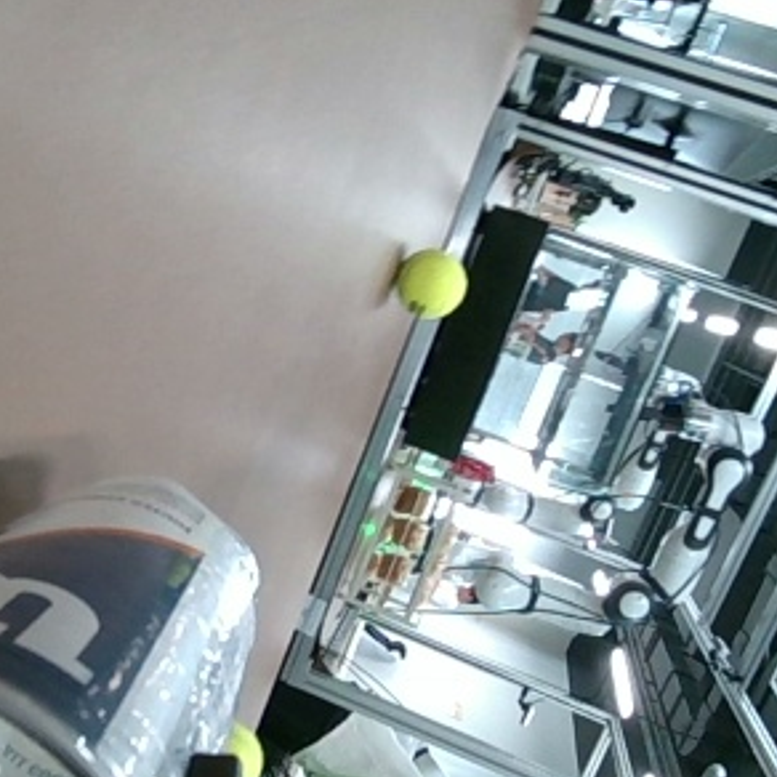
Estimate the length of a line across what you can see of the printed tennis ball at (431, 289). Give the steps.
Actual size ≈ 6.4 cm
Endpoints: (431, 251), (431, 317)
Size in pixels = 317 - 251 = 66 px
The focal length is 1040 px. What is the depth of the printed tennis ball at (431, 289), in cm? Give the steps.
Distance = focal length * actual size / size in pixels = 1040 * 6.4 / 66 = 100.8 cm
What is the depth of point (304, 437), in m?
0.842
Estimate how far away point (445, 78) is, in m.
0.833
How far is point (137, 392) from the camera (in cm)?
37.1
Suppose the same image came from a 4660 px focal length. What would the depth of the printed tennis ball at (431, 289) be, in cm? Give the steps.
Distance = focal length * actual size / size in pixels = 4660 * 6.4 / 66 = 451.9 cm
